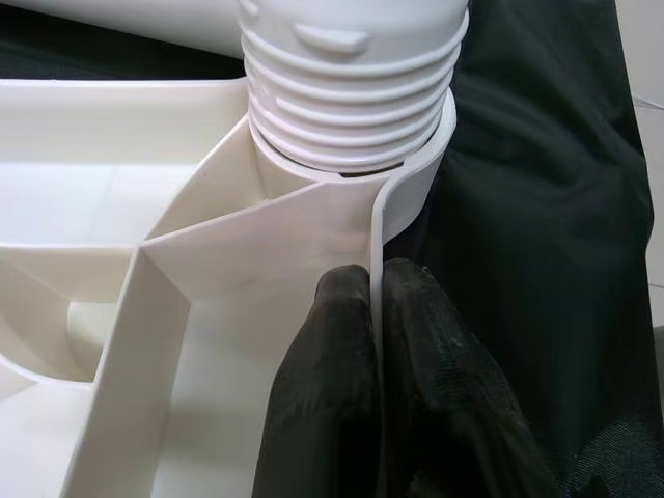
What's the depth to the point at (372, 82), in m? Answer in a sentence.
The depth of the point at (372, 82) is 0.092 m.
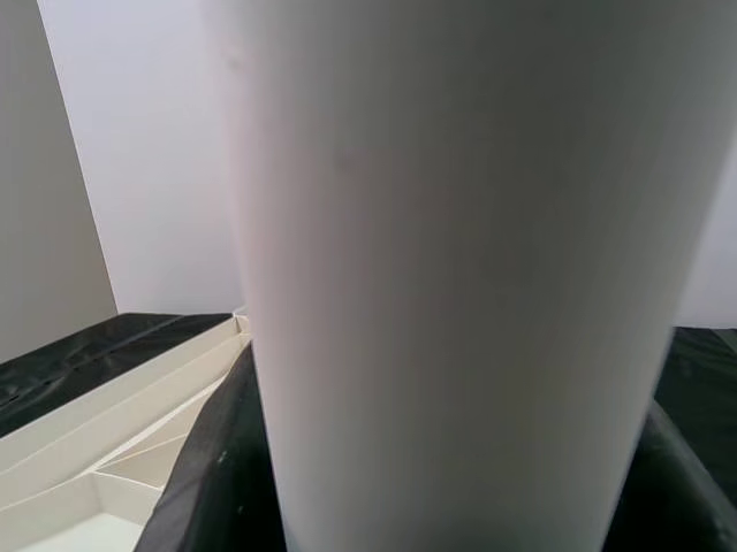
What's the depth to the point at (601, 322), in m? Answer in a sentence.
The depth of the point at (601, 322) is 0.047 m.
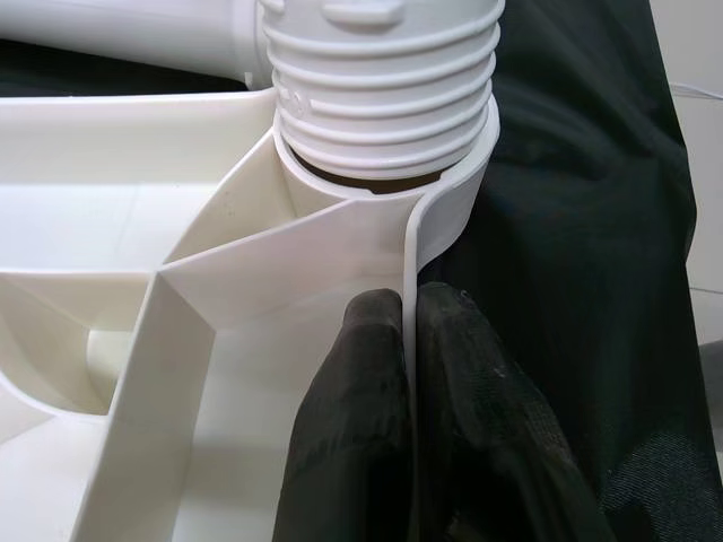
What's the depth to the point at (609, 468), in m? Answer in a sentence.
The depth of the point at (609, 468) is 0.106 m.
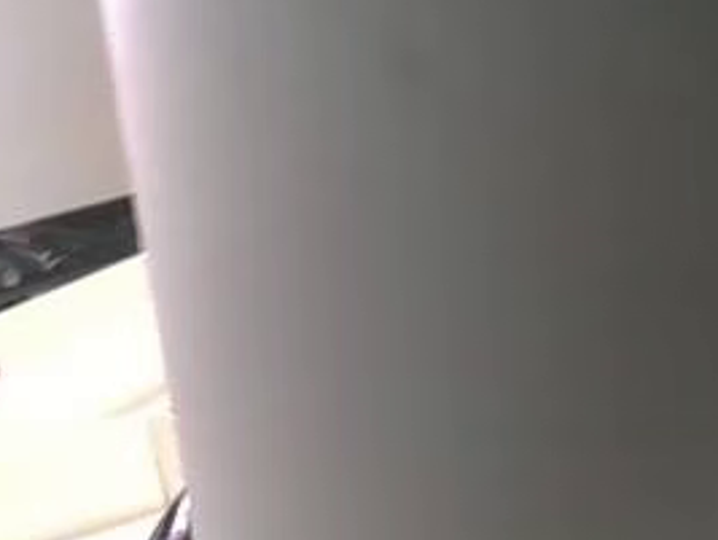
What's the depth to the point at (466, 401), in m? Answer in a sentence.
The depth of the point at (466, 401) is 0.047 m.
